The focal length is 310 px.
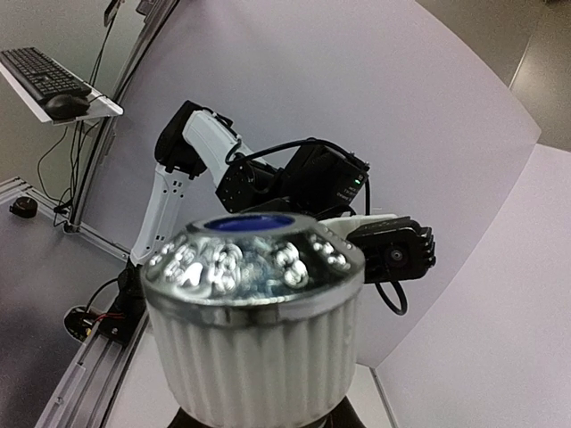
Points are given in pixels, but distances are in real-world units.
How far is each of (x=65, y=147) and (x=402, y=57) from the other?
0.991 m

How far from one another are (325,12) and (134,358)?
856 millimetres

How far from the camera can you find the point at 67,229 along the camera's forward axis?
2.272 ft

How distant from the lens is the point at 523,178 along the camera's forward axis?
77.2 cm

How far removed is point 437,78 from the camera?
2.181ft

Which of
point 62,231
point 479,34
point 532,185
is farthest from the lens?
point 479,34

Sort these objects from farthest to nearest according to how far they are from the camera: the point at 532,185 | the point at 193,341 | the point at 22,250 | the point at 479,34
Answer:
the point at 479,34
the point at 532,185
the point at 22,250
the point at 193,341

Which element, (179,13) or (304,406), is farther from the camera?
(179,13)

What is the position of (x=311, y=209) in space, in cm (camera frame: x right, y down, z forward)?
(3.0, -0.4, 27.6)

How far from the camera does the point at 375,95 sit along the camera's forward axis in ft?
2.217

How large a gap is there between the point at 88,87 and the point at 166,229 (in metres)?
0.402

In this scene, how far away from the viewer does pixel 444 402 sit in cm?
64.9

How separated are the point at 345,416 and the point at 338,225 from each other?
0.154 meters

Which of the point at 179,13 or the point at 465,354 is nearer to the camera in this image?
the point at 179,13

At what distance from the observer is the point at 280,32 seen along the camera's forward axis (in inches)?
24.17

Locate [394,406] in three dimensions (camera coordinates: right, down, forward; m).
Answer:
(0.363, 0.602, 0.790)

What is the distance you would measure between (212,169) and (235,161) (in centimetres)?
6.3

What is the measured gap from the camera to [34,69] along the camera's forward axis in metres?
0.544

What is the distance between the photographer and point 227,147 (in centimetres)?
38.1

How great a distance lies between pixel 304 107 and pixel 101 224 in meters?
0.607

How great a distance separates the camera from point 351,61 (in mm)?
645

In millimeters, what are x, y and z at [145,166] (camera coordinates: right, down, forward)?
(-324, -117, 696)

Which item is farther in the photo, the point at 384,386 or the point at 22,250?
the point at 384,386
